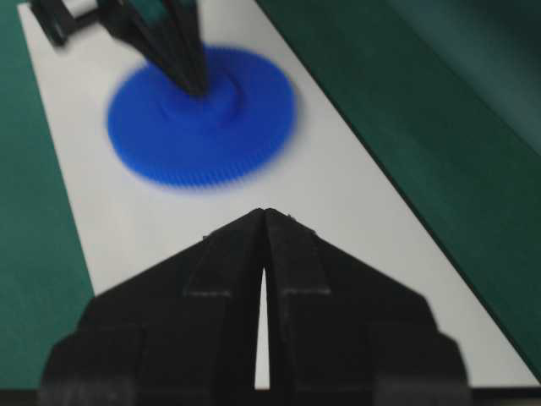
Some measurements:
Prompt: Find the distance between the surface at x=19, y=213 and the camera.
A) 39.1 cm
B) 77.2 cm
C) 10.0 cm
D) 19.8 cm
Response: A

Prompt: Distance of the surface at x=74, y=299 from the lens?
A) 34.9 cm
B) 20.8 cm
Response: A

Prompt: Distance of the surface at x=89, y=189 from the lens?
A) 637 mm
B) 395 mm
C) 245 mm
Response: B

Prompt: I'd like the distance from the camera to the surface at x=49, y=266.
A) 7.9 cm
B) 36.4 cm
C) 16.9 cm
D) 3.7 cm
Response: B

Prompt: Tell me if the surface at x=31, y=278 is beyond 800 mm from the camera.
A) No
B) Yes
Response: A

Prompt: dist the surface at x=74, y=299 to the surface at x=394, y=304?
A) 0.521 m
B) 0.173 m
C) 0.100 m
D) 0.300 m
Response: D

